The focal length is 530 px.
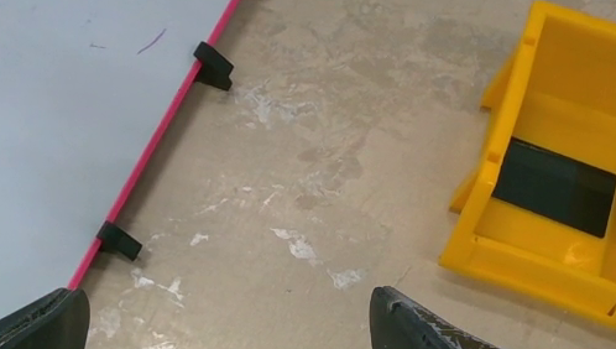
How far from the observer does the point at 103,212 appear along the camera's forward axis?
1.122 ft

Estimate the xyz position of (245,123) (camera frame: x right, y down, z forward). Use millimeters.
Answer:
(-49, -39, 412)

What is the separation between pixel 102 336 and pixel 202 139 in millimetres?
160

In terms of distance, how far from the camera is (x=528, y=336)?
0.358 m

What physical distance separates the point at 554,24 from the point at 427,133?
0.108m

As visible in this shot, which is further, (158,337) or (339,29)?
(339,29)

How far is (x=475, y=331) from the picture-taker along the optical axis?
357 millimetres

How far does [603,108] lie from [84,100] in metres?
0.375

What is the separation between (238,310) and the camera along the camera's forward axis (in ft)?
1.155

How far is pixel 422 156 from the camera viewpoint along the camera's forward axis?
40.9 centimetres

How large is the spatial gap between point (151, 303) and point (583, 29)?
336mm

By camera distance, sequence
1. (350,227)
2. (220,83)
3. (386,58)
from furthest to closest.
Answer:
(386,58) > (220,83) > (350,227)

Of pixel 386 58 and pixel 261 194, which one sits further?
pixel 386 58

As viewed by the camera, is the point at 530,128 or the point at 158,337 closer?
the point at 158,337

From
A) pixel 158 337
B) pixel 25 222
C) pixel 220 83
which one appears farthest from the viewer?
pixel 220 83

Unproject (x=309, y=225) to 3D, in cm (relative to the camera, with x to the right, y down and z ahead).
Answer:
(0.0, 3.7, 38.0)

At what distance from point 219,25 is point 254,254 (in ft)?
0.580

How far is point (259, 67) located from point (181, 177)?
11.3cm

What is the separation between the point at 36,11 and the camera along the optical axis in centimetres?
31.5

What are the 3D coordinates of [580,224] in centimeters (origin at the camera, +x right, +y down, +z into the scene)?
(19.0, 3.6, 38.9)

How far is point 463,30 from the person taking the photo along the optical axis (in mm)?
460

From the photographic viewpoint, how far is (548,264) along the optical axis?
332 millimetres

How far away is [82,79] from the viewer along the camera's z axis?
33.4cm
